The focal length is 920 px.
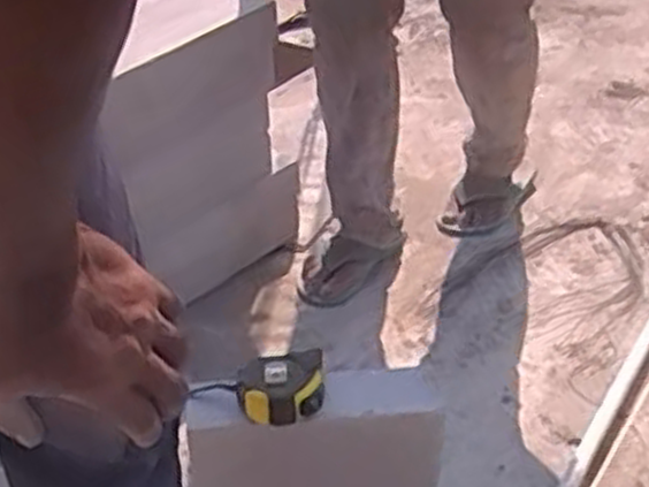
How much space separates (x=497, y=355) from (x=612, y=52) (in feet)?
4.186

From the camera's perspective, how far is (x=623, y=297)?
1.439 meters

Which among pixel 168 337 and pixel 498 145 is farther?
pixel 498 145

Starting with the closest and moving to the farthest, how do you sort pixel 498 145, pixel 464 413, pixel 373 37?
pixel 464 413
pixel 373 37
pixel 498 145

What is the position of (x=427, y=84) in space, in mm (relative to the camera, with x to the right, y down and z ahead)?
(239, -368, 2117)

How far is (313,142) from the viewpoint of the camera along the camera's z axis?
6.064 ft

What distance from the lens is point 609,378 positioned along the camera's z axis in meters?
1.294

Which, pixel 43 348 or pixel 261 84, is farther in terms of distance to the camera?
pixel 261 84

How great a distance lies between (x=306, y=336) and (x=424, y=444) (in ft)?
1.188

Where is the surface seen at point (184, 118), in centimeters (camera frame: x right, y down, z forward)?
(-21.4, -19.2, 140.9)

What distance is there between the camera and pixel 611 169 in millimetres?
1787

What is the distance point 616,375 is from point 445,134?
0.762 metres

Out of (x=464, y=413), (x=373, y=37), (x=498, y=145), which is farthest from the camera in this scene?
(x=498, y=145)

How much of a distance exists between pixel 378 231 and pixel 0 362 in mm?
1016

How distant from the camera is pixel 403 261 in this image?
5.080 feet

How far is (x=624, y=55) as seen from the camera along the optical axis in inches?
90.49

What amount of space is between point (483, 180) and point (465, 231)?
102 millimetres

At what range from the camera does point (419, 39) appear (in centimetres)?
244.3

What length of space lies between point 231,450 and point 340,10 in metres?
0.652

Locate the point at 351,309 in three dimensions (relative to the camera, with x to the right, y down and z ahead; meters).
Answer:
(0.042, 0.102, 1.443)

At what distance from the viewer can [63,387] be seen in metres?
0.545

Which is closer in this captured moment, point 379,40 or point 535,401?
point 535,401

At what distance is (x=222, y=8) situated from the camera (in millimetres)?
1374
